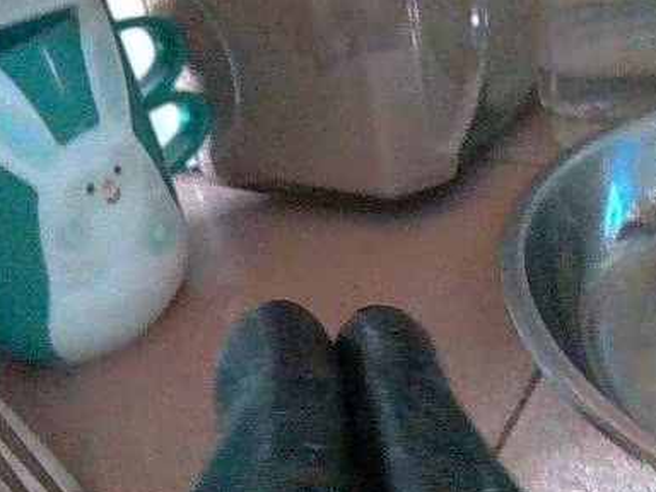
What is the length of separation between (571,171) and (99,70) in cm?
12.5

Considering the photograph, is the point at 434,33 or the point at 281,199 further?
the point at 281,199

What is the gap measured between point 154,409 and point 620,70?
0.594ft

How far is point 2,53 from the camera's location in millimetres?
154

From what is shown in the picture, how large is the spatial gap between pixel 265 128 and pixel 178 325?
0.075 metres

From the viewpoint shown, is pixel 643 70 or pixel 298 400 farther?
pixel 643 70

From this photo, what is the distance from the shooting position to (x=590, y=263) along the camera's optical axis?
0.179 meters

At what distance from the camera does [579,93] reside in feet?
0.783

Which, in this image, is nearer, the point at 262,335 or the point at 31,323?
the point at 262,335

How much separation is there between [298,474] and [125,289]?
0.467ft

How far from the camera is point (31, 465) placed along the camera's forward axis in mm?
173

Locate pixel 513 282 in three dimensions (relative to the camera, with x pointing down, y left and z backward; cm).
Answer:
(0.8, -4.1, -15.4)

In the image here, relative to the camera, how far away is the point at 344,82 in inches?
8.31

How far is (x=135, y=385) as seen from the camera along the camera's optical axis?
19.1 centimetres

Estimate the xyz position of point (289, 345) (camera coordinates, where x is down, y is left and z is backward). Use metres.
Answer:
(0.013, 0.005, -0.087)

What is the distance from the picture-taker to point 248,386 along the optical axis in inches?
3.17

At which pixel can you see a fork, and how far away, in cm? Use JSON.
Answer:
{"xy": [21, 491], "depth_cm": 16.6}

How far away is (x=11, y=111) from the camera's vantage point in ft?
0.518
